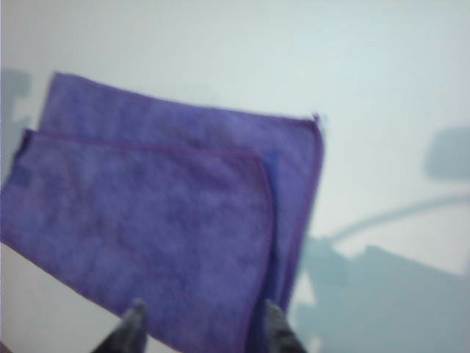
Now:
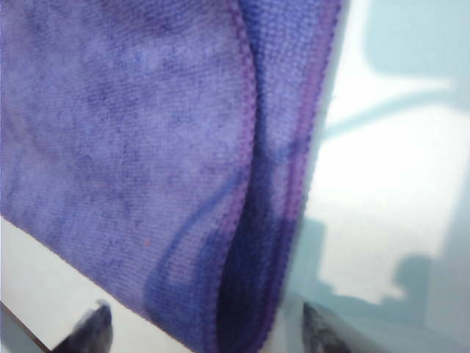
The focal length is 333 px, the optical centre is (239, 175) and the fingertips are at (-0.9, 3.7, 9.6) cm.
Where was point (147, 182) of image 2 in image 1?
[200, 268]
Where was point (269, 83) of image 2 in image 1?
[280, 221]
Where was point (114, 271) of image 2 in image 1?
[171, 325]
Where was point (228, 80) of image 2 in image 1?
[259, 217]
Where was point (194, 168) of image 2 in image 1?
[234, 261]
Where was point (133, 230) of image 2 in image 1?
[187, 297]
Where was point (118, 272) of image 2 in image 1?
[174, 325]
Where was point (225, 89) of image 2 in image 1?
[257, 220]
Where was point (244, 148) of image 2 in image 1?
[266, 252]
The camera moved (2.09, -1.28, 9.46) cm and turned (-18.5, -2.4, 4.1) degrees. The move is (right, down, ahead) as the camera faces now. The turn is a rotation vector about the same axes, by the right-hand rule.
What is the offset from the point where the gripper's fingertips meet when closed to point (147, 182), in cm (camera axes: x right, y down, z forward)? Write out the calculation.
In image 1: (200, 268)
Lens distortion: small
With the camera's turn undone = (200, 268) rotated by (18.5, 2.4, -4.1) degrees = (218, 160)
Parallax in x = 218 − 147 = 71 px
Pixels from centre = 218 − 239 = -21 px
Depth = (focal length × move right − pixels from centre × move ahead) ÷ parallax = (333 × 2.09 − (-21) × 9.46) ÷ 71 = (695.97 − (-198.66)) ÷ 71 = 894.63 ÷ 71 = 12.6 cm
Right of the camera = (x − centre x) × depth ÷ focal length = (147 − 239) × 12.6 ÷ 333 = -3.5 cm
Down from the camera = (y − centre y) × depth ÷ focal length = (182 − 175) × 12.6 ÷ 333 = 0.3 cm
Offset = (right, down, depth) − fingertips = (-3.5, 0.3, 12.6) − (-0.9, 3.7, 9.6) = (-2.6, -3.4, 3.0) cm
Between the fingers? no
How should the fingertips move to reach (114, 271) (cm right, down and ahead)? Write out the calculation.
In image 1: (171, 325)
Lens distortion: small
With the camera's turn undone = (171, 325) rotated by (18.5, 2.4, -4.1) degrees = (197, 211)
Parallax in x = 197 − 114 = 83 px
Pixels from centre = 197 − 239 = -42 px
Depth = (focal length × move right − pixels from centre × move ahead) ÷ parallax = (333 × 2.09 − (-42) × 9.46) ÷ 83 = (695.97 − (-397.32)) ÷ 83 = 1093.29 ÷ 83 = 13.2 cm
Right of the camera = (x − centre x) × depth ÷ focal length = (114 − 239) × 13.2 ÷ 333 = -5.0 cm
Down from the camera = (y − centre y) × depth ÷ focal length = (271 − 175) × 13.2 ÷ 333 = 3.8 cm
Offset = (right, down, depth) − fingertips = (-5.0, 3.8, 13.2) − (-0.9, 3.7, 9.6) = (-4.1, 0.1, 3.6) cm
Between the fingers? no
